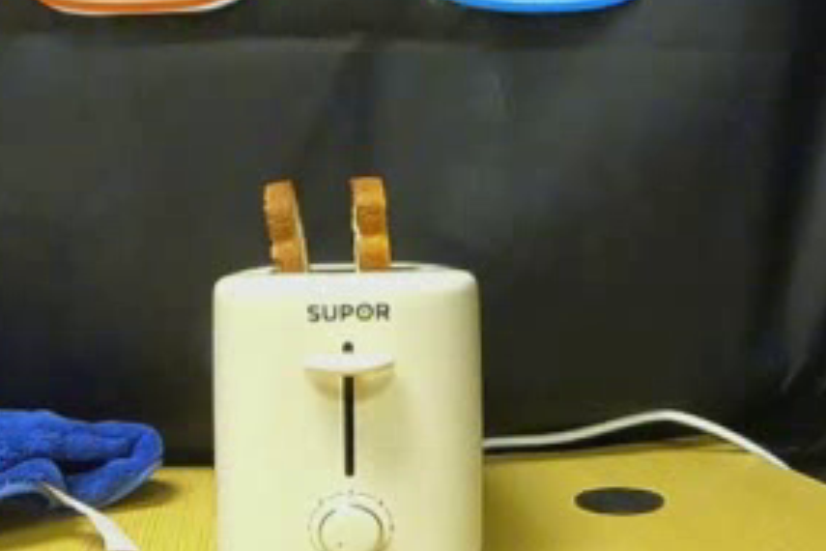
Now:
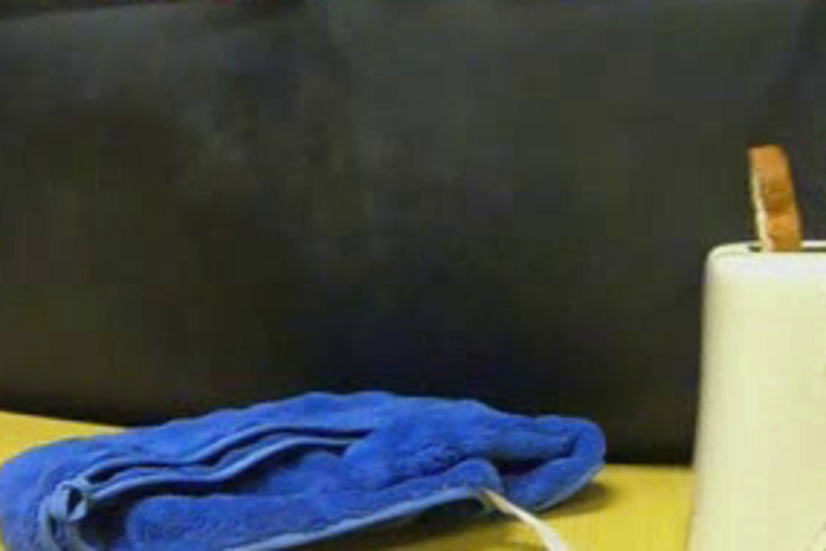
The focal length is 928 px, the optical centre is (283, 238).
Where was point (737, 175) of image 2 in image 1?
[256, 207]
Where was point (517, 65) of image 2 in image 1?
[74, 107]
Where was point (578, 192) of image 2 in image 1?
[126, 222]
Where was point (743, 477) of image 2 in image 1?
[252, 465]
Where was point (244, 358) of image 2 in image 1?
out of view
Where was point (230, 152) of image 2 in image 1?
out of view
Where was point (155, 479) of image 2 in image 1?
out of view
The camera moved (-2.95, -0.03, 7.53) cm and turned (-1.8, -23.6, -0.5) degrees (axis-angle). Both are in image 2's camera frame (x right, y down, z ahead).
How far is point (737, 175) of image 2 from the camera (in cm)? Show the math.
Match in image 1: (256, 207)
Lens distortion: too large to triangulate
Depth: about 55.1 cm
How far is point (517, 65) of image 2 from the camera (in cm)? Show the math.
Match in image 1: (74, 107)
Lens distortion: too large to triangulate
Depth: about 59.4 cm
